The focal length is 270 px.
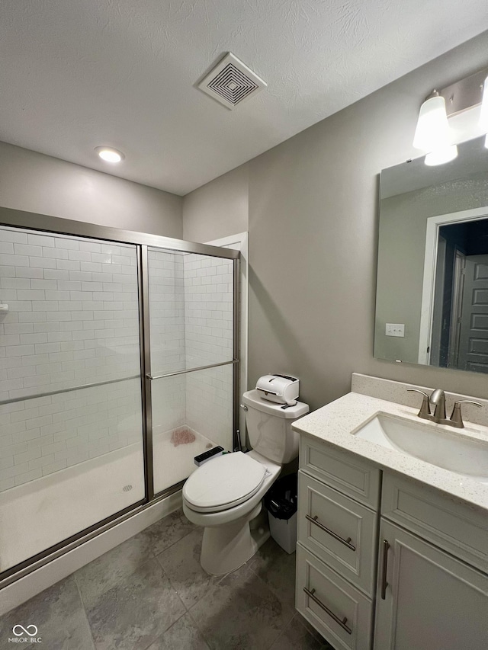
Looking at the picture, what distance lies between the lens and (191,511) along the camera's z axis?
128cm

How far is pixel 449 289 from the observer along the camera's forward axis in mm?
1116

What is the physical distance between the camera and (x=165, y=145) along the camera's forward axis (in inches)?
68.4

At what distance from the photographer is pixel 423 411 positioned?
43.8 inches

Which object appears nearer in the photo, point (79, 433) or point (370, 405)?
point (370, 405)

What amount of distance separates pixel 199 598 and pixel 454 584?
1146 millimetres

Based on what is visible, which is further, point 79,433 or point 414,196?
point 79,433

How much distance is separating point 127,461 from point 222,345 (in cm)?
112

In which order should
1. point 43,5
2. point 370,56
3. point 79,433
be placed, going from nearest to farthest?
point 43,5 < point 370,56 < point 79,433

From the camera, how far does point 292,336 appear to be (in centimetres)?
174

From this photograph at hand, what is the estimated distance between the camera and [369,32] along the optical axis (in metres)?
1.01

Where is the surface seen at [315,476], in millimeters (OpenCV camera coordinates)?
(269, 573, 1007)

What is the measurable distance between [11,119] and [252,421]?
2.21 metres

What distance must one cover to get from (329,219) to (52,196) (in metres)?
1.91

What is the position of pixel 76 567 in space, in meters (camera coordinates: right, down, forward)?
(-0.91, 1.31, 1.44)

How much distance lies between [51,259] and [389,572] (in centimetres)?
240

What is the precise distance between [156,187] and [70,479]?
2472 mm

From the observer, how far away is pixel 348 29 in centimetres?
100

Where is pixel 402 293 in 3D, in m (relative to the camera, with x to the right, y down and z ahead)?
(0.74, -0.15, 1.25)

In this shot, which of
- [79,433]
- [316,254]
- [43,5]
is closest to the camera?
[43,5]

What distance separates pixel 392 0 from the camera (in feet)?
2.96

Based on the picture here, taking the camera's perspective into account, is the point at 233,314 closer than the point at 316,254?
No

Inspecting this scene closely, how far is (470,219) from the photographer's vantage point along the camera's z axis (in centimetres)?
106
